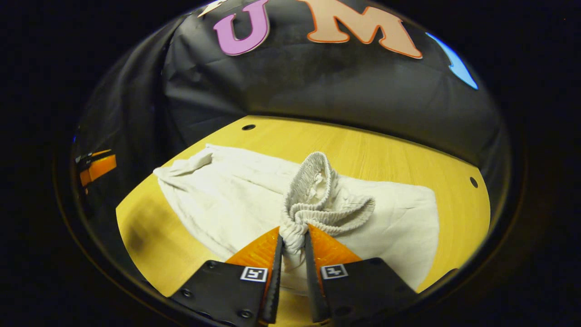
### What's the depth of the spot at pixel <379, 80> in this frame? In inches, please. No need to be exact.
11 inches

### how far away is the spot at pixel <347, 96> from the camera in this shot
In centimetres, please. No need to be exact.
36 centimetres

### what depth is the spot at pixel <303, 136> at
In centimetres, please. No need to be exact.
40 centimetres

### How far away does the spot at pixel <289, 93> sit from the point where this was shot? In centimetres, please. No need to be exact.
40 centimetres

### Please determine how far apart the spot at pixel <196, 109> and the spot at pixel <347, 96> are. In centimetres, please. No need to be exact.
61 centimetres

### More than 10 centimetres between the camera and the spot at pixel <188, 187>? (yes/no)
Yes

